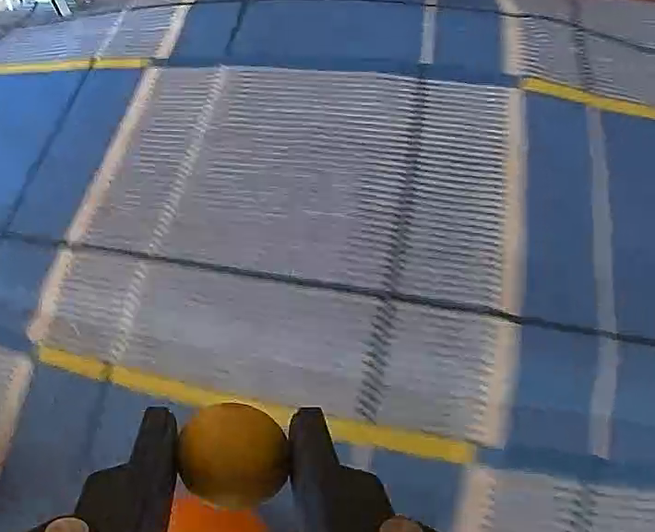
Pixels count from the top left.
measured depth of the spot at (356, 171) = 0.223 m.
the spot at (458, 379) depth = 0.182 m.
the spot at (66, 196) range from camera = 0.234 m.
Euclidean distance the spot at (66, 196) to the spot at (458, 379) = 0.181 m.
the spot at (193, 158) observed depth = 0.235 m.
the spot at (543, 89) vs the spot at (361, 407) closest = The spot at (361, 407).
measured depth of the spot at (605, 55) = 0.237 m.
